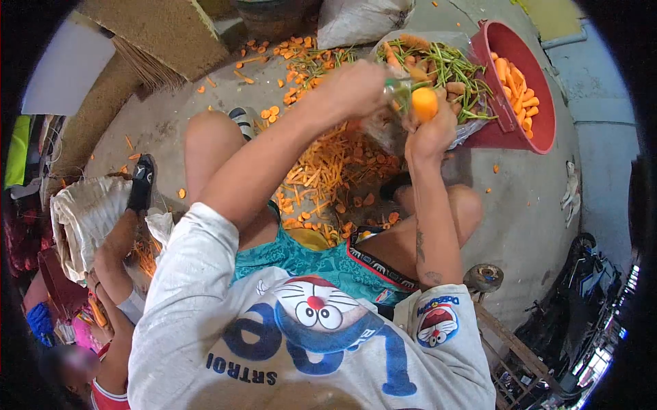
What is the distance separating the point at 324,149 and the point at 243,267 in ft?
1.818

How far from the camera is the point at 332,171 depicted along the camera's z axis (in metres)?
0.812

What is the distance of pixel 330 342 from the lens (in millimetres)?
218

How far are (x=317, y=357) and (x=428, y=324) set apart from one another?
0.174 meters

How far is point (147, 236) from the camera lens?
2.568 ft

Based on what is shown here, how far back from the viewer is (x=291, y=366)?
167 millimetres

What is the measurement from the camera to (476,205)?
335 millimetres

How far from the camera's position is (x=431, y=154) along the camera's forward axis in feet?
0.816

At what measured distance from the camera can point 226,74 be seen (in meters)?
0.693

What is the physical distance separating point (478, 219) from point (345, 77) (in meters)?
0.354

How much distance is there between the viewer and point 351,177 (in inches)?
32.76

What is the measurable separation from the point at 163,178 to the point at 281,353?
0.938 m

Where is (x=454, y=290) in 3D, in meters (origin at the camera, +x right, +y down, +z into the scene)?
(0.214, 0.137, 0.282)

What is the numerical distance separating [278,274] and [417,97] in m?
0.365

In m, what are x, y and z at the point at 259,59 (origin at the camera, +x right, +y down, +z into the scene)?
(-0.280, -0.631, 0.694)

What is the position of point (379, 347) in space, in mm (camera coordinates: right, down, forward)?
(65, 168, 206)

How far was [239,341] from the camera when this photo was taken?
16.1 centimetres
